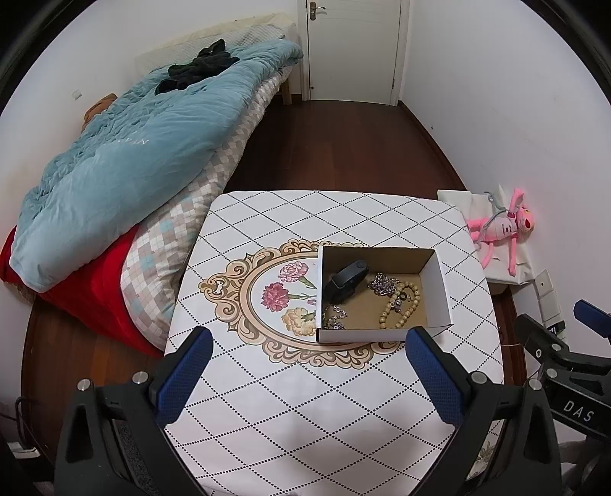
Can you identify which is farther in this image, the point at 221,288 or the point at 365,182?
the point at 365,182

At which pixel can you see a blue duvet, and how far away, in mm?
[126,153], 332 mm

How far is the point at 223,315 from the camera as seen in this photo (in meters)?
0.33

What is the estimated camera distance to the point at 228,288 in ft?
1.18

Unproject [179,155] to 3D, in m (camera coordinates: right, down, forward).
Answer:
(-0.274, -0.222, 0.409)

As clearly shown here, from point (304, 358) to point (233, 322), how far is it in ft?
0.39

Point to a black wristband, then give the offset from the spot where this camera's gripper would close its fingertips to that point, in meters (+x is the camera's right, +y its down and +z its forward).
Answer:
[346,281], offset (0.051, -0.006, 0.176)

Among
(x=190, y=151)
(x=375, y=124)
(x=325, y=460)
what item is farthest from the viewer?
(x=375, y=124)

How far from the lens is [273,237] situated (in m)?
0.41

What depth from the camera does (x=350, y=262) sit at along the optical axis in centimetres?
34.1

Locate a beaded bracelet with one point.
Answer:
(401,311)

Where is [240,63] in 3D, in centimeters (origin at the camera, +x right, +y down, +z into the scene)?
(-33.9, -97.7, 82.6)

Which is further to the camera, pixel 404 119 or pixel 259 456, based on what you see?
pixel 404 119

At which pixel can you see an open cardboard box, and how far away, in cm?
(439, 284), 28.8 cm

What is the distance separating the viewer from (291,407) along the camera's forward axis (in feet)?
0.86

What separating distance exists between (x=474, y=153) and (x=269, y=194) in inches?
42.74

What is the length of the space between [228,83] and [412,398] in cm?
103.6

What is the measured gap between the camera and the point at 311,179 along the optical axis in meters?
1.16

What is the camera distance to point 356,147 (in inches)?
52.59

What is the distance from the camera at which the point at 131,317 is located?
0.35 metres

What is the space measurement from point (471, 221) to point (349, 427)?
81.2cm
